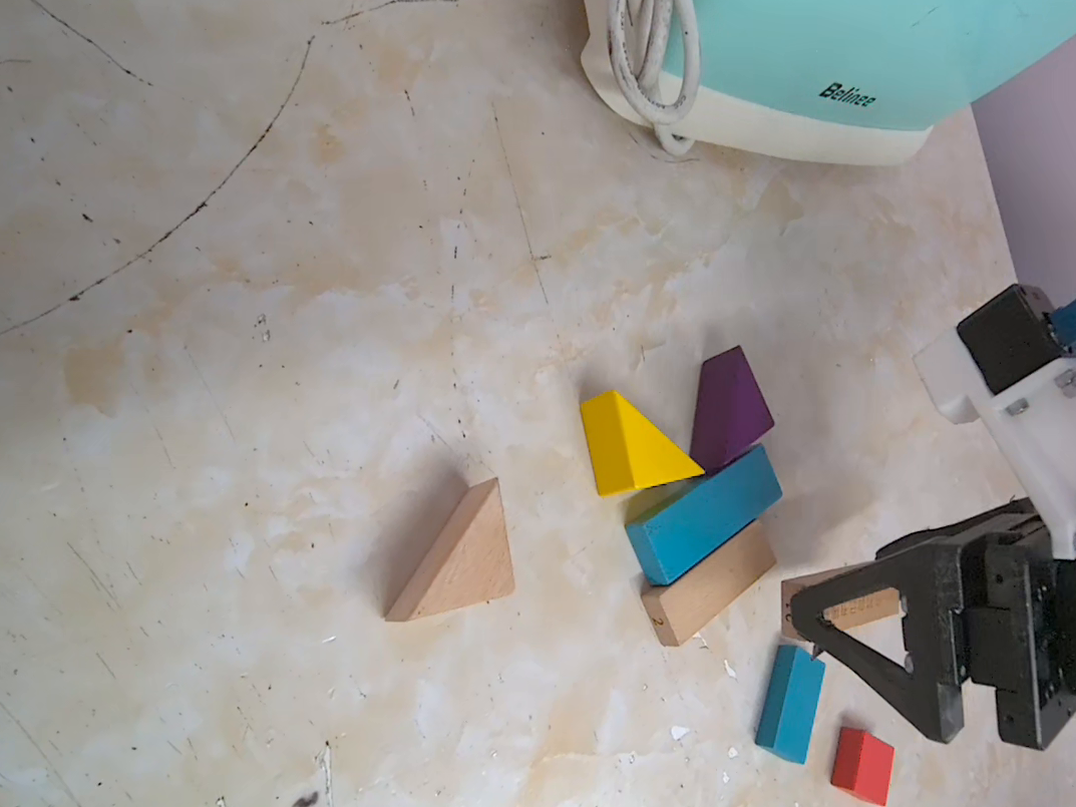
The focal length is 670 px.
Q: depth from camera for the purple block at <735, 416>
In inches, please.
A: It's roughly 12.8 inches from the lens.
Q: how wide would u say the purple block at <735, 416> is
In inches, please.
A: Maybe 1.4 inches.
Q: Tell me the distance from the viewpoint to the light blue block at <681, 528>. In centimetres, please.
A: Somewhere near 31.0 centimetres.
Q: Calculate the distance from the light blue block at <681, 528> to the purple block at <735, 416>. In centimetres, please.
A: The distance is about 5.9 centimetres.
